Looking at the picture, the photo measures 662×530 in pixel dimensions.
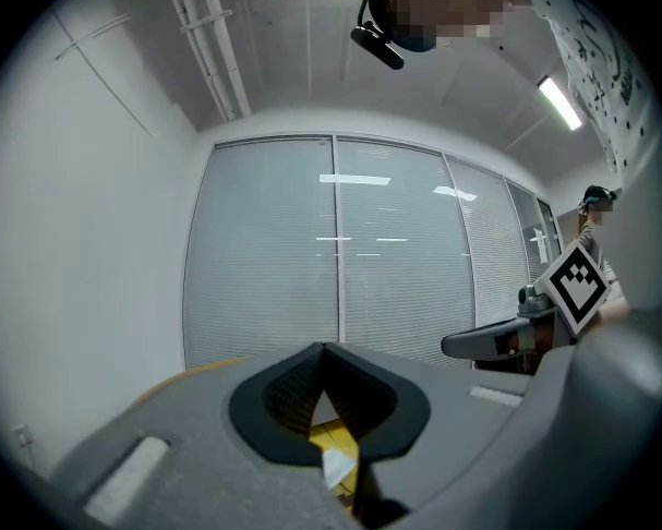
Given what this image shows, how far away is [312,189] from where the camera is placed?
3.709 feet

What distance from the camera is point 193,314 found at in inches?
35.42

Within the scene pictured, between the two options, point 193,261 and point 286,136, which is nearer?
point 193,261

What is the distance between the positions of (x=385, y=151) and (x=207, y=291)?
181.2 centimetres

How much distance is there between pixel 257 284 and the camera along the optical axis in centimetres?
98.2

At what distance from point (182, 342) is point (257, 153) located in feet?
5.208

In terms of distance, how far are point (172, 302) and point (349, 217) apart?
4.558 ft

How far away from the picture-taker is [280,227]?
1.060 meters

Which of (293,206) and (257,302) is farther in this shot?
(293,206)

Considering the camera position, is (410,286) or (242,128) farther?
(242,128)

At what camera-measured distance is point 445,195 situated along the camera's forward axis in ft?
4.078

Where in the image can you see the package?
[335,464]

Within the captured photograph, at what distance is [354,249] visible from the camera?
3.526 feet

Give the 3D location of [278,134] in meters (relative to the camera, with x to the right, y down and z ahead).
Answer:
(-0.449, -1.145, 1.174)

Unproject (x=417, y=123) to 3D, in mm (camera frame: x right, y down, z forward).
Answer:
(987, -1590, 1396)

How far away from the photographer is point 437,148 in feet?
4.393

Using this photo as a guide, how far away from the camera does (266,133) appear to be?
116.6 centimetres

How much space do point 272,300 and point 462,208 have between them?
1.762 m
